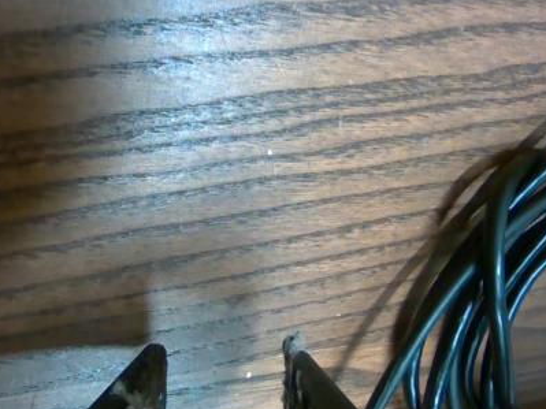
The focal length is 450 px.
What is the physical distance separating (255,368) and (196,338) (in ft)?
0.066

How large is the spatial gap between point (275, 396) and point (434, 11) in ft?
0.348

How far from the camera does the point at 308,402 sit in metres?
0.073

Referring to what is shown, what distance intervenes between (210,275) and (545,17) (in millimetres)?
112

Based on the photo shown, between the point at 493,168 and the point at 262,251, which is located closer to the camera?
the point at 262,251

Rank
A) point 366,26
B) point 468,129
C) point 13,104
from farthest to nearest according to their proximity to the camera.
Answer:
point 468,129
point 366,26
point 13,104

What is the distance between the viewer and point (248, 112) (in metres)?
0.097

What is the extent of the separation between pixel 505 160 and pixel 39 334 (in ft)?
0.427

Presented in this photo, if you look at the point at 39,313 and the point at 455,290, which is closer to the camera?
the point at 39,313

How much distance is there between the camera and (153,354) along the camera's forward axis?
0.279 ft

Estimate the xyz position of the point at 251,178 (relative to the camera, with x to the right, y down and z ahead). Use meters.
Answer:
(-0.005, -0.006, 0.101)

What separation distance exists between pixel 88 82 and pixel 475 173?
104 mm

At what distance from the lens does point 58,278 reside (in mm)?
89

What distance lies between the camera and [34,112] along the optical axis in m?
0.079

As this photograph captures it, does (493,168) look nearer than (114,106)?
No

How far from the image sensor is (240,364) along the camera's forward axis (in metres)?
0.114

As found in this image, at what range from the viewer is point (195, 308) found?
0.341ft

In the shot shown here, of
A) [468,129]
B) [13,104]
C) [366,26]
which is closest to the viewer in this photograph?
[13,104]

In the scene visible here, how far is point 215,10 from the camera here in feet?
0.290

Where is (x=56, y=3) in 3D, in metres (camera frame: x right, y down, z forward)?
(-0.039, -0.036, 0.076)

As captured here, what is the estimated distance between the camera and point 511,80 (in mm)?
126

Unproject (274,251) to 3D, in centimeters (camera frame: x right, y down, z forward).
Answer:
(0.0, 1.1, 10.9)
